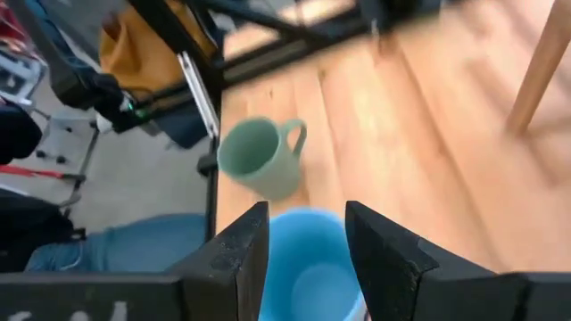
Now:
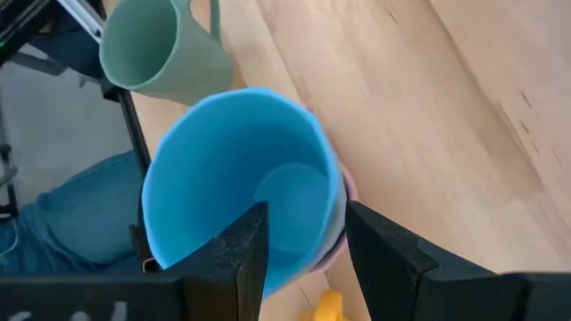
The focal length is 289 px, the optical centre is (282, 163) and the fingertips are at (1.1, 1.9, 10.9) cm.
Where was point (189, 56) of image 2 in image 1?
[278, 166]
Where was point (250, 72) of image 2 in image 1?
[313, 184]
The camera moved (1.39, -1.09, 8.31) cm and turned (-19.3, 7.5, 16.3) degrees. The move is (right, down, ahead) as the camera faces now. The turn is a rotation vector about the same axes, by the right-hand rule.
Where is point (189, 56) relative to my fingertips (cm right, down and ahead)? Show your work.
Same point in image 1: (278, 166)
Lens distortion: small
Corrected for the turn = (278, 166) rotated by (19.3, -7.5, -16.3) degrees = (225, 73)
Parallax in x = 225 - 189 = 36 px
Pixels from centre = 225 - 282 = -57 px
Depth = (focal length · move right - pixels from centre · move ahead) / parallax = (289 · 1.39 - (-57) · 8.31) / 36 = (401.71 - (-473.67)) / 36 = 875.38 / 36 = 24.3 cm
Right of the camera = (x - centre x) · depth / focal length = (189 - 282) · 24.3 / 289 = -7.8 cm
Down from the camera = (y - centre y) · depth / focal length = (56 - 163) · 24.3 / 289 = -9.0 cm
Offset = (right, down, depth) - fingertips = (-7.8, -9.0, 24.3) - (1.1, 1.9, 10.9) = (-8.9, -10.9, 13.4) cm
Between the fingers? no
